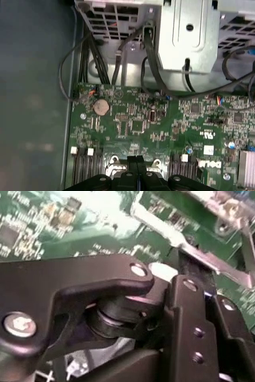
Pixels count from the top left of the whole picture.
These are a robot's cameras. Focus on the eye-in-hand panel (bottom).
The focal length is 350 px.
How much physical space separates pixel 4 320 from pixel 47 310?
0.01 m

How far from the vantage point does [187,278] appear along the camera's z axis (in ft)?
0.41

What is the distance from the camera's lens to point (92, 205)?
7.69 inches

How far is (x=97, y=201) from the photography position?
7.63 inches

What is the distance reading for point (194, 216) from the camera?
7.61 inches

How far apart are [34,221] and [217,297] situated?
0.12 meters

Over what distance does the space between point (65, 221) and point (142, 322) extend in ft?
0.34

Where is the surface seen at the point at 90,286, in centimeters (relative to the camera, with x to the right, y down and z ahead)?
(-1.0, 0.0, 9.6)

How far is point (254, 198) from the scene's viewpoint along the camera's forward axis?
0.598 ft

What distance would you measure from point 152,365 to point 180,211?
12.7 cm

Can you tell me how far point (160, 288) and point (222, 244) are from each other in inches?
3.63

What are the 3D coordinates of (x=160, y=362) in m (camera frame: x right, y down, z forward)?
(0.008, 0.019, 0.084)

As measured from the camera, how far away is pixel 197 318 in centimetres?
10.1

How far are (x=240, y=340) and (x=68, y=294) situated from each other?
0.05m

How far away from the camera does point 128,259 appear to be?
0.383 feet

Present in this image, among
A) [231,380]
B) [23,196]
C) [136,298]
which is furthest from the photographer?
[23,196]

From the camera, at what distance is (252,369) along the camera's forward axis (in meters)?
0.09

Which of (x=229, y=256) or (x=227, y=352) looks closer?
(x=227, y=352)

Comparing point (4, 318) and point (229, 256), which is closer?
point (4, 318)

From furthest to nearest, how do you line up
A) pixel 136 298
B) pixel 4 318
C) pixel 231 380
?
pixel 136 298, pixel 231 380, pixel 4 318

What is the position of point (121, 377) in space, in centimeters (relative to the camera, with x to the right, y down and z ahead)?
(-0.1, 2.0, 7.6)

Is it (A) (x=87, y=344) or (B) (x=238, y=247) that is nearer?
(A) (x=87, y=344)

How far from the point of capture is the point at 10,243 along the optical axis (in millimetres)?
212
